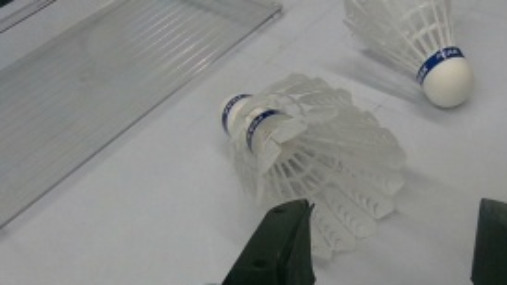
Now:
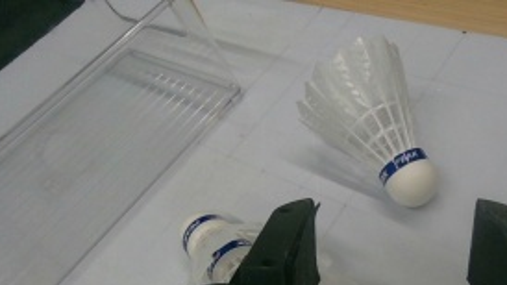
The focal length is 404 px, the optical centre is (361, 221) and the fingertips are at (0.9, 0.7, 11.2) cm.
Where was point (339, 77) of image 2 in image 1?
out of view
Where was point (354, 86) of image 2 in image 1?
out of view
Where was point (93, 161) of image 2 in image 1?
[132, 60]
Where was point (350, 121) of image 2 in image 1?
[396, 16]
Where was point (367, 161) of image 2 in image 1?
[406, 60]
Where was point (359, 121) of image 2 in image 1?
[405, 16]
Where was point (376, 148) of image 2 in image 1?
[418, 45]
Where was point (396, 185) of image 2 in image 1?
[433, 83]
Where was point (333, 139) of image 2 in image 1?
[375, 38]
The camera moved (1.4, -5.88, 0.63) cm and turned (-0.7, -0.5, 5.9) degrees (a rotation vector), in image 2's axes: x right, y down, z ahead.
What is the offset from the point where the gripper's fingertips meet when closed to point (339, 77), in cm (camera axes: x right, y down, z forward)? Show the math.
Same point in image 1: out of view, so can't triangulate
Depth by eye ≈ 19.2 cm
Right of the camera = (x - centre x) · depth / focal length = (339 - 361) · 19.2 / 404 = -1.0 cm
Down from the camera = (y - centre y) · depth / focal length = (77 - 221) · 19.2 / 404 = -6.8 cm
From the fingertips = (right, down, depth) - fingertips = (-1.0, -6.8, 19.2) - (0.9, 0.7, 11.2) = (-1.9, -7.5, 8.0) cm
If I closed now, would that point be between the fingertips? no
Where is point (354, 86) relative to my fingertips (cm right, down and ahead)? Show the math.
Same point in image 1: out of view, so can't triangulate
Depth by eye ≈ 19.1 cm
Right of the camera = (x - centre x) · depth / focal length = (354 - 361) · 19.1 / 404 = -0.3 cm
Down from the camera = (y - centre y) · depth / focal length = (86 - 221) · 19.1 / 404 = -6.4 cm
From the fingertips = (right, down, depth) - fingertips = (-0.3, -6.4, 19.1) - (0.9, 0.7, 11.2) = (-1.2, -7.1, 7.9) cm
If I closed now, would that point be between the fingertips? no
